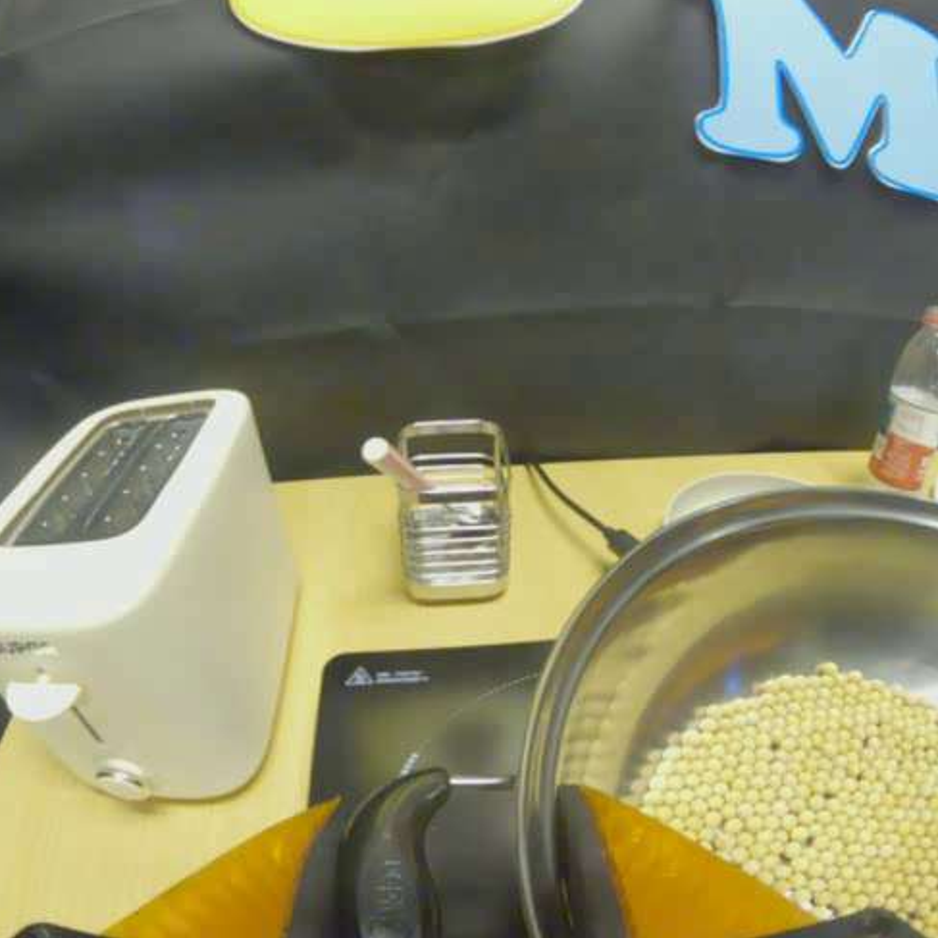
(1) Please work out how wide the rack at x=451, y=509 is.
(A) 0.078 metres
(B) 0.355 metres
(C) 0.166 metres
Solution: A
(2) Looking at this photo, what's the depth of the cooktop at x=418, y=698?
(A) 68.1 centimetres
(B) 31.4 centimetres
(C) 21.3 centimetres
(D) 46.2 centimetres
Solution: B
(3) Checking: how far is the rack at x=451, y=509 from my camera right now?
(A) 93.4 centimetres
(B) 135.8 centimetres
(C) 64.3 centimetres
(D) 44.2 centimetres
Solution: D
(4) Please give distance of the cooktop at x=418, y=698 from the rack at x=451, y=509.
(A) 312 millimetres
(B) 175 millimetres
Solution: B
